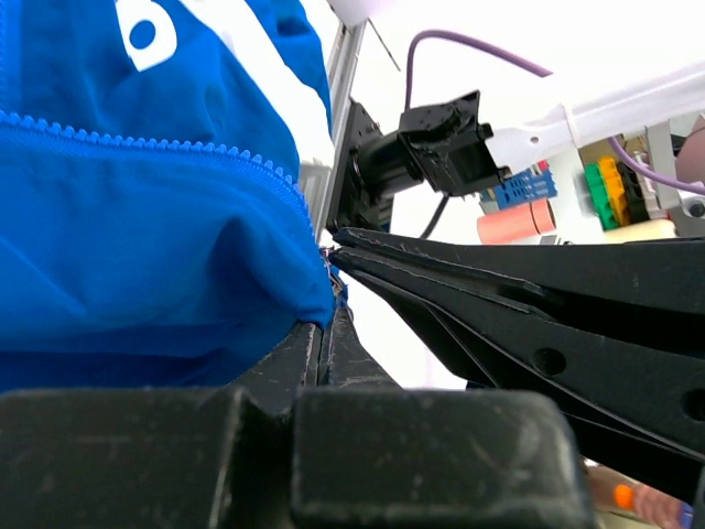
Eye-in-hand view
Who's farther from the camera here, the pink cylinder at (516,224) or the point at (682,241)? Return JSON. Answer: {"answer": "pink cylinder at (516,224)"}
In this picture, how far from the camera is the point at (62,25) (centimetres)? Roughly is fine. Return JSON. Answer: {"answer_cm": 17}
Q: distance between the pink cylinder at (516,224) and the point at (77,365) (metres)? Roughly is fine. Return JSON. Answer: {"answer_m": 0.78}
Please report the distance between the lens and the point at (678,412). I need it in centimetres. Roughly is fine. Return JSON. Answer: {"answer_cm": 10}
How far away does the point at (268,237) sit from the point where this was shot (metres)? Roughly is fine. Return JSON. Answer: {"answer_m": 0.12}
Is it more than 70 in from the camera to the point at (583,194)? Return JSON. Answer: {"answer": true}
